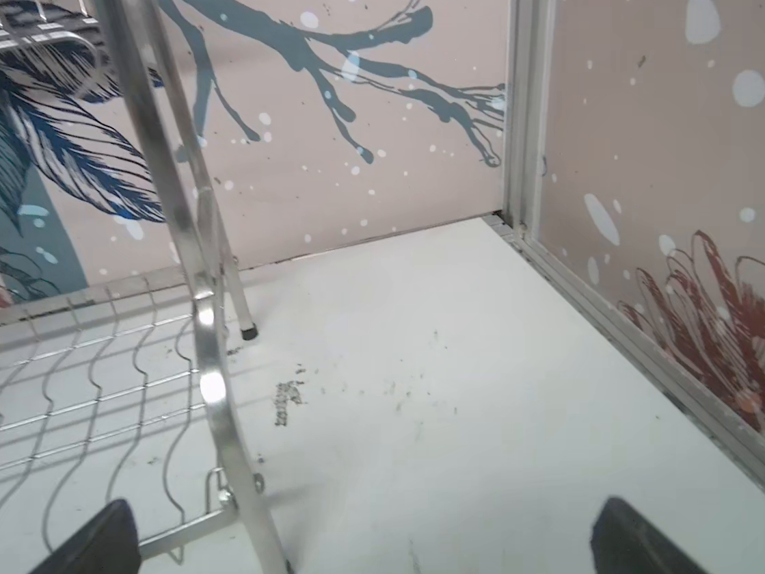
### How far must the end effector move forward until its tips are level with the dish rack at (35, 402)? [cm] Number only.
26.0

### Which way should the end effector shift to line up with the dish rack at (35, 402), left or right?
left

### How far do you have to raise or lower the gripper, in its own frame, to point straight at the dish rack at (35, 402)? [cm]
21.1 down

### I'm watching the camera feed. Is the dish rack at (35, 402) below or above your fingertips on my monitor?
above

